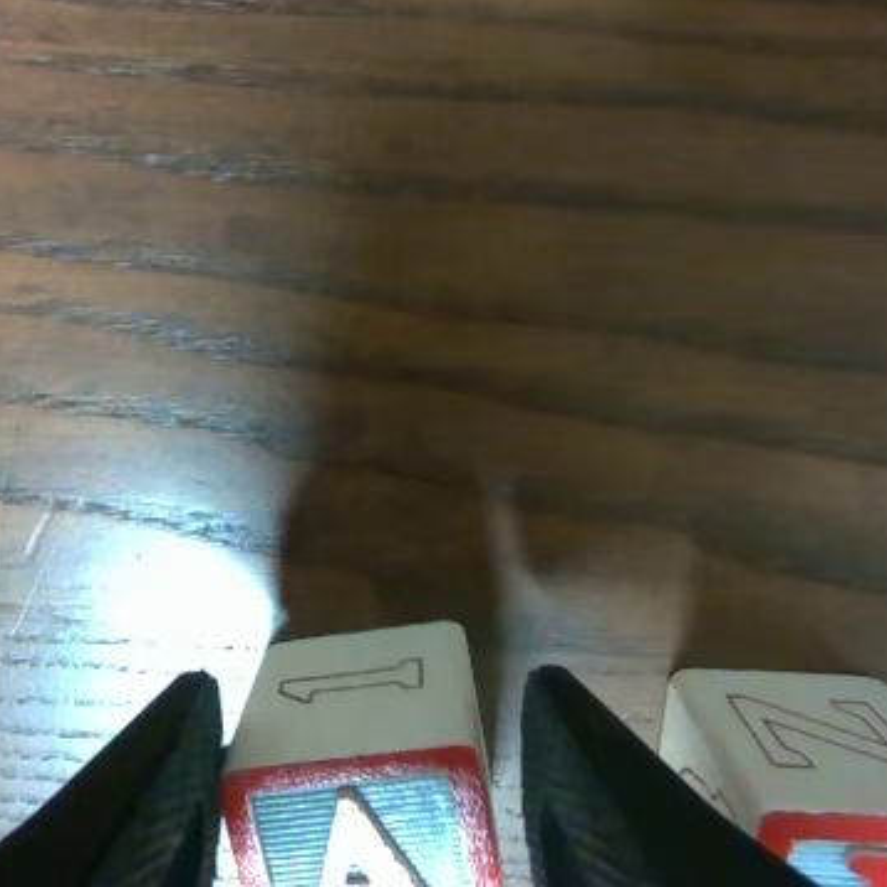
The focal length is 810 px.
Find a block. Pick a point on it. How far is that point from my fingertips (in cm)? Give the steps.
Where the fingertips would meet: at (360, 732), depth ~ 9.5 cm
Block: at (355, 779), depth ~ 8.5 cm
Ahead = object depth - fingertip depth = 8.5 - 9.5 = -1.0 cm
Right of the fingertips ~ 0.0 cm
Down from the fingertips ~ 0.1 cm
Distance = sqrt(ahead**2 + right**2 + down**2) = sqrt((-1.0)**2 + 0.0**2 + 0.1**2) = 1.0 cm
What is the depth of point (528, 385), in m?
0.108
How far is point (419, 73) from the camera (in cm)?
10.0
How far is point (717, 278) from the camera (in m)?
0.103
